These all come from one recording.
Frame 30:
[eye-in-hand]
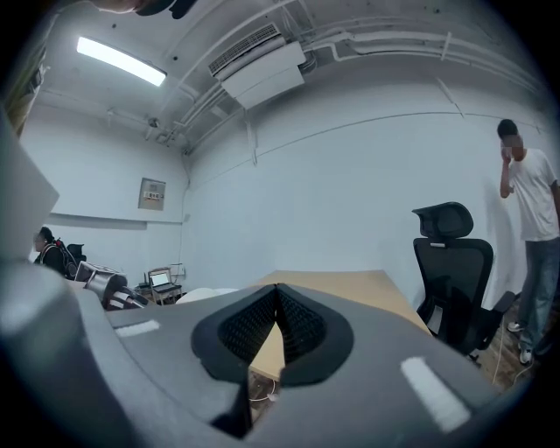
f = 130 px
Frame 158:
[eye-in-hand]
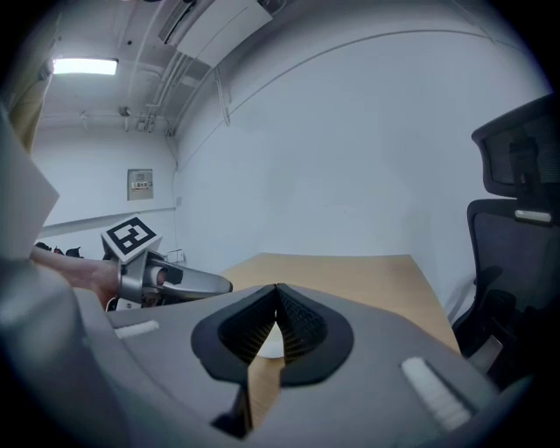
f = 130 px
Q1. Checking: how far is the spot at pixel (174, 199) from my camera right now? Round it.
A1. ~2.2m

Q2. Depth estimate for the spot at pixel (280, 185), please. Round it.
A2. ~0.9m

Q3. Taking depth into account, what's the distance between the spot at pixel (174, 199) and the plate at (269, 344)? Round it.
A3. ~2.9m

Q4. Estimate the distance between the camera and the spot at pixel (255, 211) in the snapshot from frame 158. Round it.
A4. ~1.0m

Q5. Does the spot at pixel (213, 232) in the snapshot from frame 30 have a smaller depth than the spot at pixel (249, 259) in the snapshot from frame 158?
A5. nope

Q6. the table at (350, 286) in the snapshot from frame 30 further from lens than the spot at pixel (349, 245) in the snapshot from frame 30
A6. nope

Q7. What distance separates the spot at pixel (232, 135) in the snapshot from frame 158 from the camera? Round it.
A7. ~1.1m

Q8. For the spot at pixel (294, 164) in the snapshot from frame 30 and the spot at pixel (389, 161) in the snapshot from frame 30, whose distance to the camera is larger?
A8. the spot at pixel (294, 164) in the snapshot from frame 30

